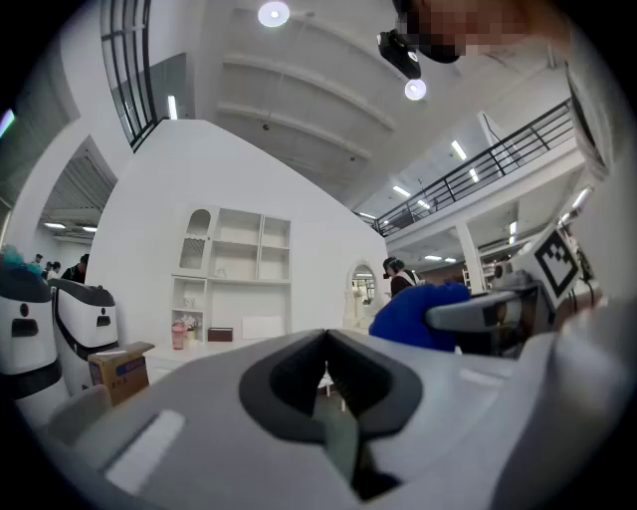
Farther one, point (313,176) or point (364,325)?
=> Point (313,176)
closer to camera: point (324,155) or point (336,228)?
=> Point (336,228)
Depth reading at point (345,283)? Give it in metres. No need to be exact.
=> 1.9 metres
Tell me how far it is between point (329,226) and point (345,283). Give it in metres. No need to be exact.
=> 0.8 metres
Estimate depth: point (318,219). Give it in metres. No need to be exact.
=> 1.9 metres
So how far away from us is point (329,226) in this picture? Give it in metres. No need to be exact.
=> 2.0 metres
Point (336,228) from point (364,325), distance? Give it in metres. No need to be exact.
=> 1.3 metres
